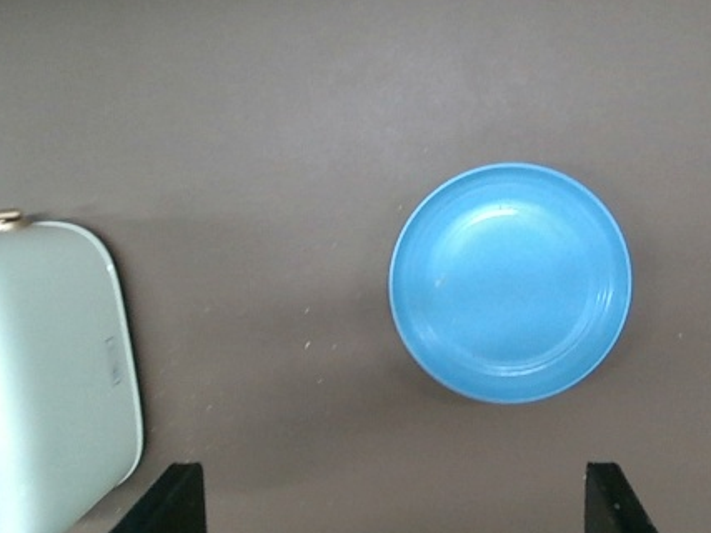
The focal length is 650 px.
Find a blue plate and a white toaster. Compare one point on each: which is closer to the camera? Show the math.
Blue plate: pixel (508, 275), depth ≈ 54.4 cm
White toaster: pixel (20, 400), depth ≈ 40.3 cm
Comparison: 40.3 < 54.4
Closer: white toaster
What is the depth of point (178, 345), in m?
0.56
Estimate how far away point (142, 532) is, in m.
0.12
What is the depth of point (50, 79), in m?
0.54
